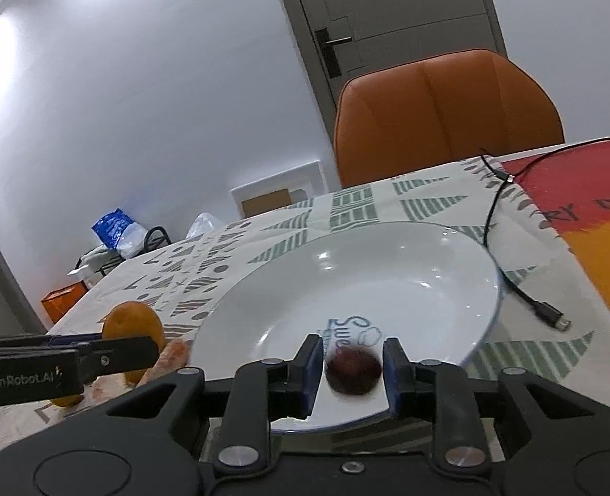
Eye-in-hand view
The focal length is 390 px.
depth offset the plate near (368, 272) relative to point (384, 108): -43.1 centimetres
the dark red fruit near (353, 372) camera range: 12.1 centimetres
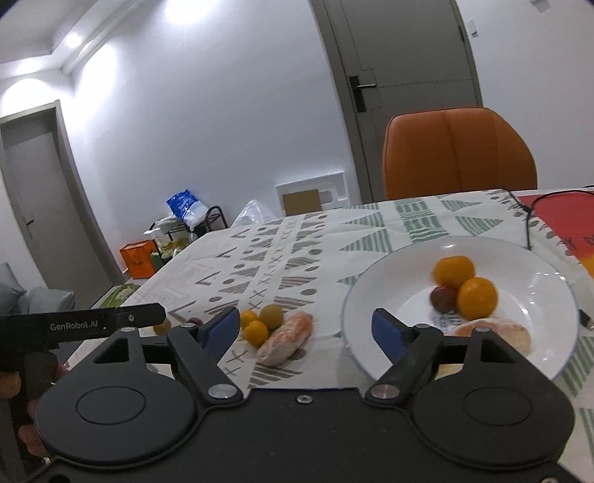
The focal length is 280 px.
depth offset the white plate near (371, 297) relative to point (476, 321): 6.4 centimetres
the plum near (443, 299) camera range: 22.1 centimetres
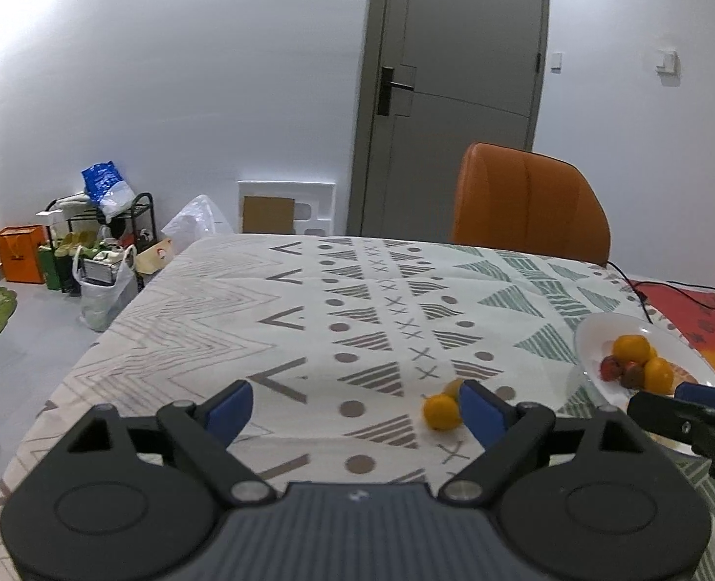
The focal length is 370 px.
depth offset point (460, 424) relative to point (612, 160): -80.3 centimetres
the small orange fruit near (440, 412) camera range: 23.1 centimetres
